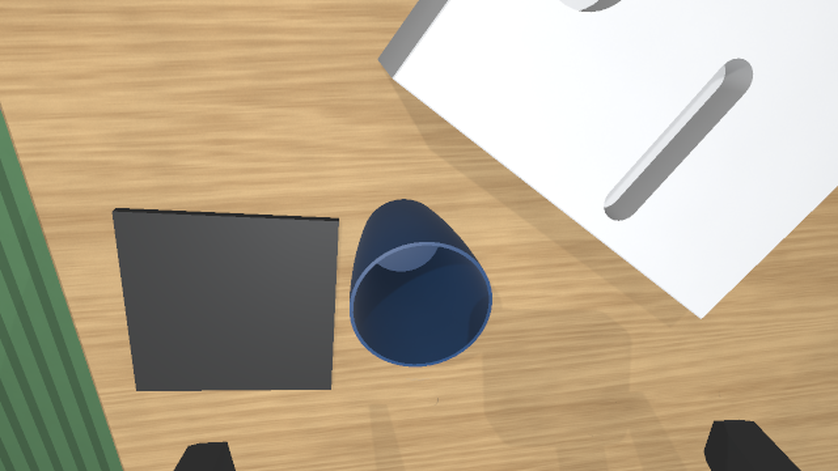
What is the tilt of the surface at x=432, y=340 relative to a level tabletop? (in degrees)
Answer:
87
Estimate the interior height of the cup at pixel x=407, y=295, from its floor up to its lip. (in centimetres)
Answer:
6.4
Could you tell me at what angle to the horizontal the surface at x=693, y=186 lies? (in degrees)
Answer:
0
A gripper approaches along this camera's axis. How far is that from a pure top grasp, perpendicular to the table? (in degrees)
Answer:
25
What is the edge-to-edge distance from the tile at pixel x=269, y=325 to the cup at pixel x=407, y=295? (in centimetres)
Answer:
1.1
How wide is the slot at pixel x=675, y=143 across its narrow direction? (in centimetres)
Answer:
1.4
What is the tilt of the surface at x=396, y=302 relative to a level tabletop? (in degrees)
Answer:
82
